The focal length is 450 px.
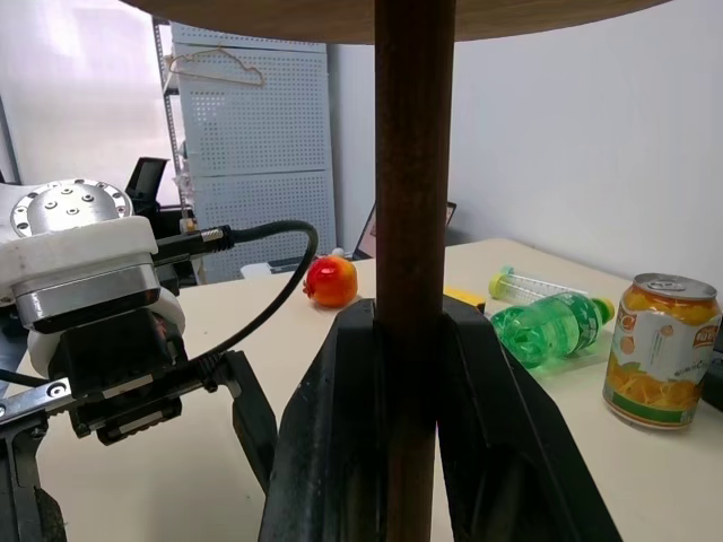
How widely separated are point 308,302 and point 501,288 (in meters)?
0.26

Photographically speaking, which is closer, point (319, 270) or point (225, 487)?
point (225, 487)

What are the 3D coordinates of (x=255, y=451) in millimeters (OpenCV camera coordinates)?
(-40, 72, 177)

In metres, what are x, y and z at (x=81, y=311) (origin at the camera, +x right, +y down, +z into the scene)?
(-0.097, 0.014, 0.156)

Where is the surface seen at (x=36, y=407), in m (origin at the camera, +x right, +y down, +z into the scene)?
(-0.119, 0.051, 0.163)

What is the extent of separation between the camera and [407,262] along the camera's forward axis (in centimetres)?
7.6

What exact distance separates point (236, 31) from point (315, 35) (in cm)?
2.0

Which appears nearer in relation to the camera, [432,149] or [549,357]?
[432,149]

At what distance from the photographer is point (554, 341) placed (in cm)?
41.6

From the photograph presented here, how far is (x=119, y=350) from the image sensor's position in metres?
0.17

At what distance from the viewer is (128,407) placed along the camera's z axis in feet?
0.63

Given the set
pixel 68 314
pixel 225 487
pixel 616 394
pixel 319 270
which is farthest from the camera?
pixel 319 270

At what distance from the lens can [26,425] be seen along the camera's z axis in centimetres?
16.1

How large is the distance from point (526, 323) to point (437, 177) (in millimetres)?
377

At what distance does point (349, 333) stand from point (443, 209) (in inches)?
1.05

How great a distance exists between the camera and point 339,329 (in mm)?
78

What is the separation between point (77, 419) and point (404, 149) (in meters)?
0.18

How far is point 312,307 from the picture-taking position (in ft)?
1.98

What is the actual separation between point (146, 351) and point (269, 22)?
13.2cm

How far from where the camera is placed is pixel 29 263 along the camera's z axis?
0.15 meters

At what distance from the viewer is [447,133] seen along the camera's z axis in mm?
74

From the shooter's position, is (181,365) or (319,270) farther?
(319,270)

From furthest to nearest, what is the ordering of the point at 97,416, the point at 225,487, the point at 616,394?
the point at 616,394, the point at 225,487, the point at 97,416
